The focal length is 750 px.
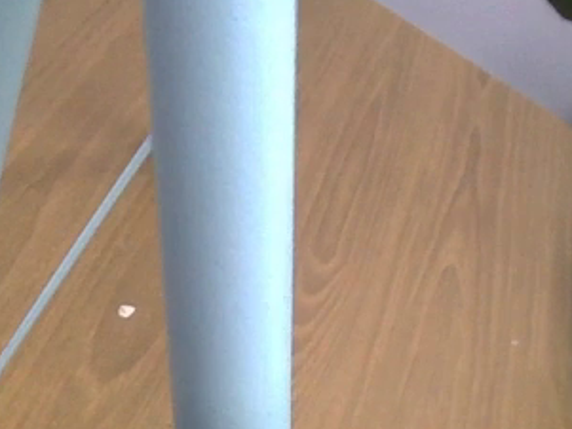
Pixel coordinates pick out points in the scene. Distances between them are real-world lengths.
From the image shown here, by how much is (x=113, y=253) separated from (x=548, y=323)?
0.26 metres

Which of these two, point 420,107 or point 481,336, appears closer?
point 481,336

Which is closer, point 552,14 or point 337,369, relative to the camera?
point 337,369

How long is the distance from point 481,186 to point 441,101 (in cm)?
7.5

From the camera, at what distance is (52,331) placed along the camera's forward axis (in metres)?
0.29

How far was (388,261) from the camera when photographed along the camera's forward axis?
1.331 ft

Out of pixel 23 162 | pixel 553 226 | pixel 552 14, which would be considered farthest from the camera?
pixel 552 14

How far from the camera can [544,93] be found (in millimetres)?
651

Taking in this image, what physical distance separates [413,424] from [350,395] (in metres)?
0.03

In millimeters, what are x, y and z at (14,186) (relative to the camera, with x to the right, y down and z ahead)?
(-120, -12, 326)

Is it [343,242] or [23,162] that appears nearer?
[23,162]

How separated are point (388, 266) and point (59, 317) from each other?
18.1cm

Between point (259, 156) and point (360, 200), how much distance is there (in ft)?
1.18

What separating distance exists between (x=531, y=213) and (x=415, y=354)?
0.553ft

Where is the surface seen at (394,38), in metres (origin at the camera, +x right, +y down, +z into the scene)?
(0.077, -0.125, 0.548)

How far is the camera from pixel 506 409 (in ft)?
1.25

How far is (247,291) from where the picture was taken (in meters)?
0.07

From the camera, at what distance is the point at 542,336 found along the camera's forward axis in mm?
427

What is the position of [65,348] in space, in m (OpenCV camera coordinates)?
(-0.088, 0.054, 0.292)

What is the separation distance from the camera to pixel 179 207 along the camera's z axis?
7.1 cm

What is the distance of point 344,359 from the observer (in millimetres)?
352

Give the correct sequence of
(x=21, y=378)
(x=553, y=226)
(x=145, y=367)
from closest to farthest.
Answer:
(x=21, y=378), (x=145, y=367), (x=553, y=226)

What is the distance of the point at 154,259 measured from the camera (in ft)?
1.11
